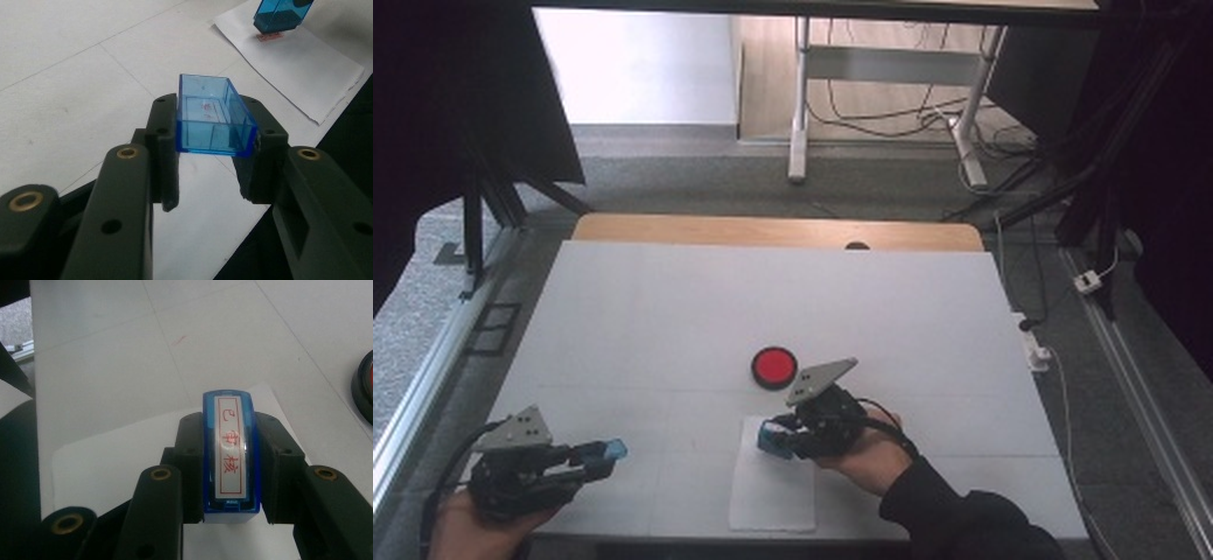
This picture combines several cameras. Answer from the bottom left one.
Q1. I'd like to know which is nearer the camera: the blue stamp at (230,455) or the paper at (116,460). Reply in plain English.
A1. Checking the blue stamp at (230,455) against the paper at (116,460), the one with less depth is the blue stamp.

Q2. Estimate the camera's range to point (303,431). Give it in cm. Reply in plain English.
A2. Seen from the camera, point (303,431) lies at a depth of 15.2 centimetres.

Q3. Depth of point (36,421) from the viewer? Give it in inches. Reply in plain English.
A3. The z-distance from the camera to point (36,421) is 7.4 inches.

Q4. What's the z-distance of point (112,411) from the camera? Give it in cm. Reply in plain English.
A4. Point (112,411) appears at a camera distance of 18.2 centimetres.

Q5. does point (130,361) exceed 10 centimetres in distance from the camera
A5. Yep.

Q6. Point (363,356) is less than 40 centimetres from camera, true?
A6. Yep.

